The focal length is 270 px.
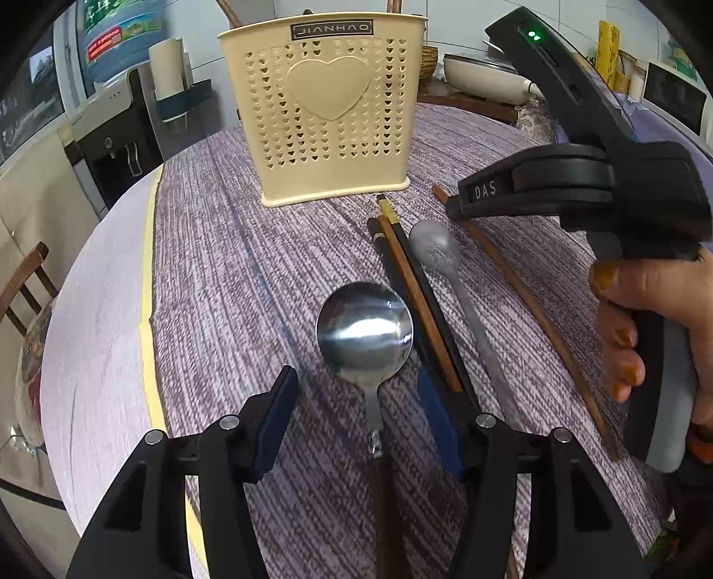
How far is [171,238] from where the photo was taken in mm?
202

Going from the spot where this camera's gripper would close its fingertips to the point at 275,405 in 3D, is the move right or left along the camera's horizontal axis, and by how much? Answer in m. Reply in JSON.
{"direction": "left", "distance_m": 0.027}

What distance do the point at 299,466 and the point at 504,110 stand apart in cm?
84.5

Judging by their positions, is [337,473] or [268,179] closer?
[337,473]

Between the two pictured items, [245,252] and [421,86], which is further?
[421,86]

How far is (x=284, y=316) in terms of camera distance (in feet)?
0.487

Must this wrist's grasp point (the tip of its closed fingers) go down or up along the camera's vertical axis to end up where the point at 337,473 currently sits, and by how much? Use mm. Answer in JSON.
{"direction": "down", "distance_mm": 39}

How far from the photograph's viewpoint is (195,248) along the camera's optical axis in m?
0.189

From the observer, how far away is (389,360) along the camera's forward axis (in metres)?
0.118

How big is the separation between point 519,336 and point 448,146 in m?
0.268

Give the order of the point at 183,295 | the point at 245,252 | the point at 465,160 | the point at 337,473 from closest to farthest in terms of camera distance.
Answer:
the point at 337,473
the point at 183,295
the point at 245,252
the point at 465,160

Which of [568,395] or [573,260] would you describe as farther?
[573,260]

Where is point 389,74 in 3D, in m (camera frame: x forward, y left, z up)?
(0.141, -0.022, 0.156)

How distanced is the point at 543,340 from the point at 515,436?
96mm

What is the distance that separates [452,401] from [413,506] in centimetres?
5.3

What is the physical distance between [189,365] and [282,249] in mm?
99

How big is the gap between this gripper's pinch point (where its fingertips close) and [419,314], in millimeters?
44

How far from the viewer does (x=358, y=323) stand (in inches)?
4.70

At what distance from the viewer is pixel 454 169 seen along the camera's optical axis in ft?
0.823

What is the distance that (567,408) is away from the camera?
105mm

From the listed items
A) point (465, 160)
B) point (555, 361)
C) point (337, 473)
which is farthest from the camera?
point (465, 160)

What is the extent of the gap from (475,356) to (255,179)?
0.842 ft

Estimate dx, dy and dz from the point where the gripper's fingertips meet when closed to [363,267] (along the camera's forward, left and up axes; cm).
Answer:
(3.8, -0.4, 5.4)

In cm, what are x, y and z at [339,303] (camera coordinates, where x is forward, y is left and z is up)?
(12.4, 0.8, -0.2)

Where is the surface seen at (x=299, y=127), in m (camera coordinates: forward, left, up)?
(0.170, 0.043, 0.127)

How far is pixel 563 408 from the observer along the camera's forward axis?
0.346 ft

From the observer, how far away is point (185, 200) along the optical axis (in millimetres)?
242
